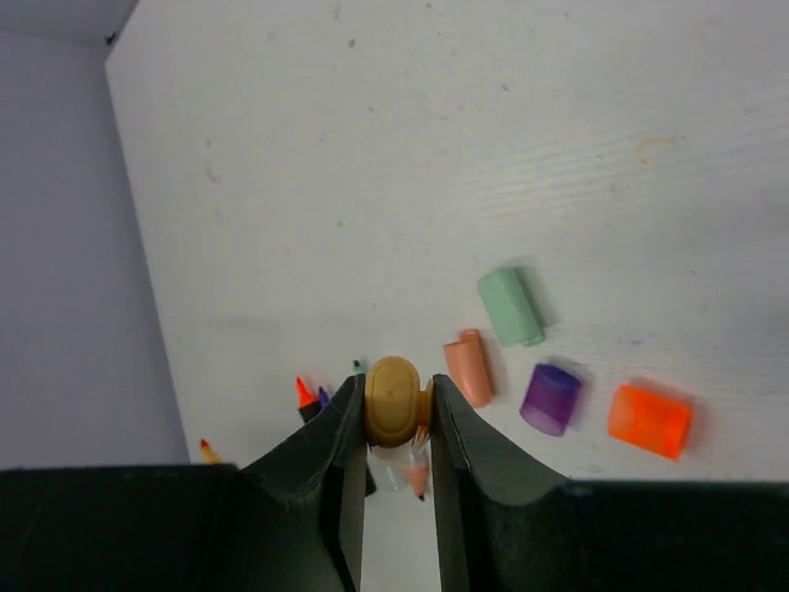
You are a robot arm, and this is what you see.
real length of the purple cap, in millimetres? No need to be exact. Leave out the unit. 35
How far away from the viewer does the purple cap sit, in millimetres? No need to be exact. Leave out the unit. 249
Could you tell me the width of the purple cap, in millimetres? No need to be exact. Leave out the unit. 25
